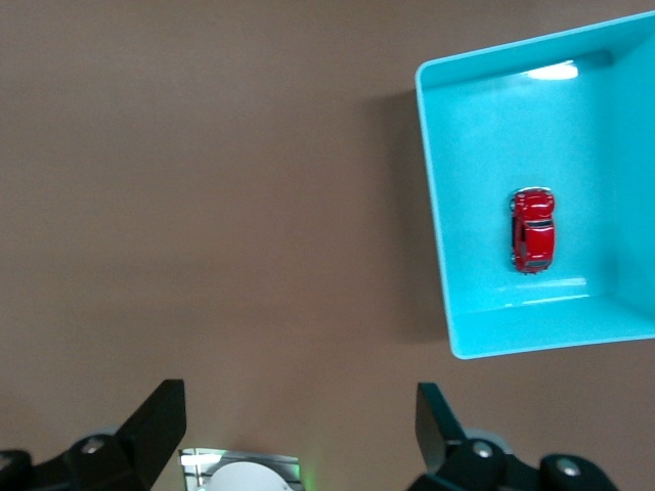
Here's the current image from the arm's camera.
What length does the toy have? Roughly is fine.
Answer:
11 cm
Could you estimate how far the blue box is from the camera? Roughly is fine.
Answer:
47 cm
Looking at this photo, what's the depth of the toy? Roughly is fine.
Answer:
47 cm
